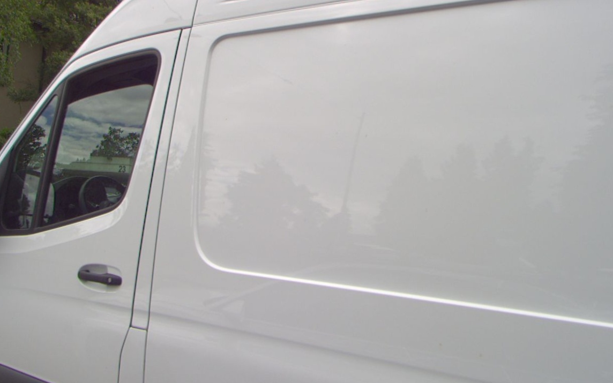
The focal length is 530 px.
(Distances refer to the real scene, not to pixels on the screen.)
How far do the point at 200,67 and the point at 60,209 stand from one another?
834 mm

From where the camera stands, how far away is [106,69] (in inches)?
85.0

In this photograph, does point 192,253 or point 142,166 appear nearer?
point 192,253

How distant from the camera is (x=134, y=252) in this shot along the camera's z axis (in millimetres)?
1894

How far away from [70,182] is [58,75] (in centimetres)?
45

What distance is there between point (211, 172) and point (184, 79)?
0.41 m

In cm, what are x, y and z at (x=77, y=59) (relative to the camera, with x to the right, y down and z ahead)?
(-98, -54, 223)

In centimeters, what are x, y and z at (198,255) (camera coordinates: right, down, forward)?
(-34, 19, 163)

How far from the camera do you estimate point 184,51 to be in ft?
6.34

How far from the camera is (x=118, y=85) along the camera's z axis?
247cm

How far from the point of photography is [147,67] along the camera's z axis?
2.21 metres

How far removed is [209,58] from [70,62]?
0.75 meters

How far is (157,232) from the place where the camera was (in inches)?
72.2

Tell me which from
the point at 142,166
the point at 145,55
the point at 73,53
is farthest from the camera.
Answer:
the point at 73,53

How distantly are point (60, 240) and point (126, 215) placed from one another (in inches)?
15.4

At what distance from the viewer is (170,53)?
1.99 meters

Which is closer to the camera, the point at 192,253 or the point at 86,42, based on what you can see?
the point at 192,253

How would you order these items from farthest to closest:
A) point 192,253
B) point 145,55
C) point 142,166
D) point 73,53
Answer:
point 73,53 > point 145,55 > point 142,166 > point 192,253

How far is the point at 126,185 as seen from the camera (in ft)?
6.66

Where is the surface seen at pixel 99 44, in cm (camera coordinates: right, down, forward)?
(-87, -59, 221)

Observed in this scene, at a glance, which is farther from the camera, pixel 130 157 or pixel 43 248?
pixel 43 248

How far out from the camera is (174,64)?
6.49 feet

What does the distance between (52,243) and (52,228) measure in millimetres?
71
